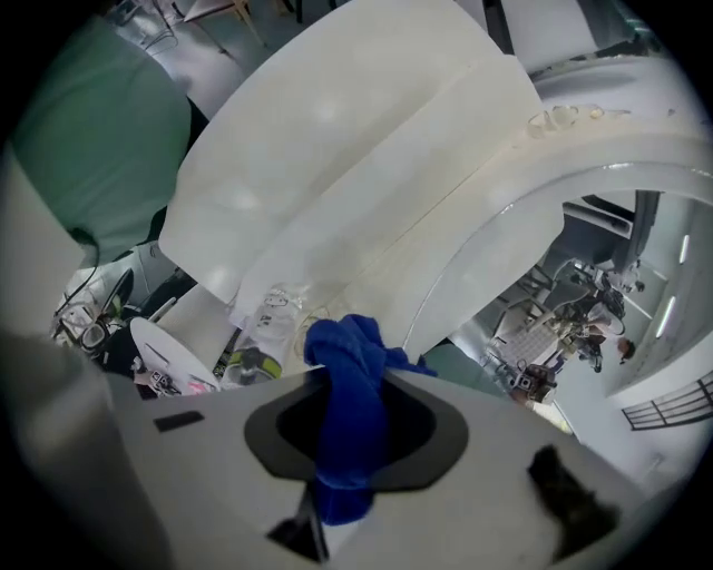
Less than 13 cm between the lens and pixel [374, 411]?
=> yes
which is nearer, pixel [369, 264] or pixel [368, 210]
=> It's pixel [368, 210].
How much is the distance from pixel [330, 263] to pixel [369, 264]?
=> That's roughly 6.3 cm.
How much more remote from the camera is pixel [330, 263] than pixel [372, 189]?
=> Something like 4.6 cm.
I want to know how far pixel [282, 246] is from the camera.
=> The camera is 24.8 cm from pixel [282, 246].
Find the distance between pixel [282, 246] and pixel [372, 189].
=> Estimated: 16.2 cm.
